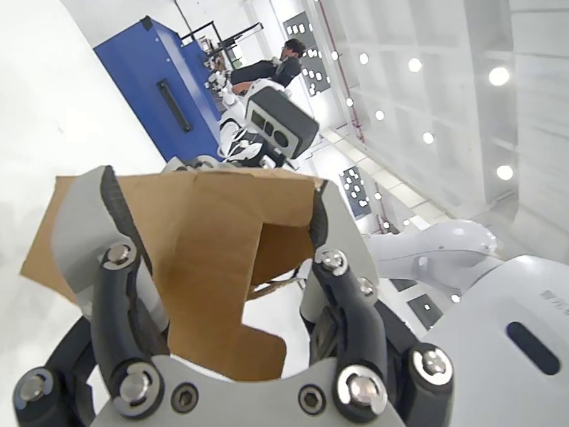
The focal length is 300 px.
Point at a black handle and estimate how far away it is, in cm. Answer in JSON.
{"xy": [164, 89], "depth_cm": 71.5}
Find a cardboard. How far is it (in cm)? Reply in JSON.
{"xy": [217, 234], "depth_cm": 12.2}
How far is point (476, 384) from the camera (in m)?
0.345
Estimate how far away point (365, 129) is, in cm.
713.8
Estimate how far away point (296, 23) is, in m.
6.607
